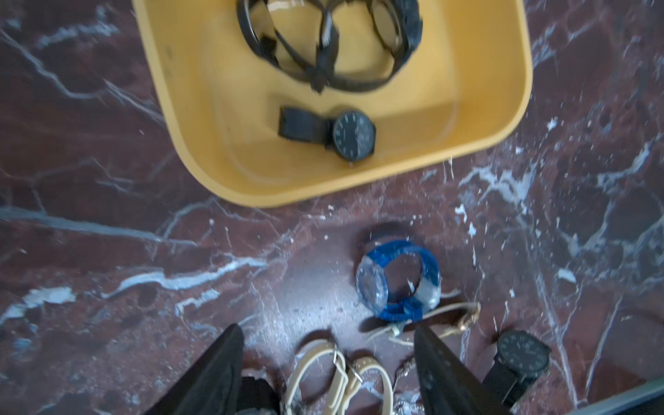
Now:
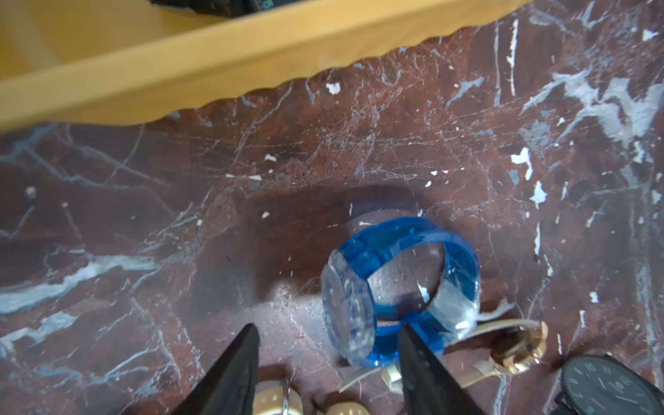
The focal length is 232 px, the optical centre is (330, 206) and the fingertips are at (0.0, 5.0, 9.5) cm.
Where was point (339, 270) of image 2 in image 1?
[369, 264]
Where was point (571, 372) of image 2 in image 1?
[503, 341]
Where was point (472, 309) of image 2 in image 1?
[437, 291]
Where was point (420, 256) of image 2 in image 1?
[408, 263]
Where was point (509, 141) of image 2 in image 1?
[453, 201]
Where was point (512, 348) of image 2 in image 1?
[462, 317]
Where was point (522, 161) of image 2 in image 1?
[461, 211]
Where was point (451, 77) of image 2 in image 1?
[421, 170]
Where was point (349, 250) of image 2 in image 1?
[373, 255]
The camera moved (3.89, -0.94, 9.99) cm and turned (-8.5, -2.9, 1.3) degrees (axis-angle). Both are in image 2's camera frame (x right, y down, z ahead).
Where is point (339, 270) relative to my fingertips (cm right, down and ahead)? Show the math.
Same point in image 1: (369, 264)
Lens distortion: small
Without the rotation = (369, 264) rotated by (8.5, 2.9, -1.3) degrees = (381, 228)
Parallax in x = 381 − 339 = 42 px
Pixels from centre = 381 − 330 = 51 px
Depth = (focal length × move right − pixels from centre × move ahead) / parallax = (232 × 3.89 − 51 × 9.99) / 42 = (902.48 − 509.49) / 42 = 392.99 / 42 = 9.4 cm
Right of the camera ≈ 0.4 cm
Down from the camera ≈ 2.4 cm
Offset = (right, down, depth) − fingertips = (0.4, 2.4, 9.4) − (0.0, 5.0, 9.5) = (0.4, -2.6, -0.1) cm
Would closing now pinch that exact spot? no
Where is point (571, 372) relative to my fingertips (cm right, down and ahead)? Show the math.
Same point in image 1: (503, 341)
Lens distortion: small
Without the rotation = (503, 341) rotated by (8.5, 2.9, -1.3) degrees = (511, 299)
Parallax in y = 299 − 372 = -73 px
Pixels from centre = 299 − 206 = 93 px
Depth = (focal length × move down − pixels from centre × move ahead) / parallax = (232 × (-0.94) − 93 × 9.99) / (-73) = (-218.08 − 929.07) / (-73) = -1147.15 / (-73) = 15.7 cm
Right of the camera ≈ 16.4 cm
Down from the camera ≈ 10.5 cm
Offset = (right, down, depth) − fingertips = (16.4, 10.5, 15.7) − (0.0, 5.0, 9.5) = (16.4, 5.5, 6.2) cm
Would closing now pinch that exact spot? no
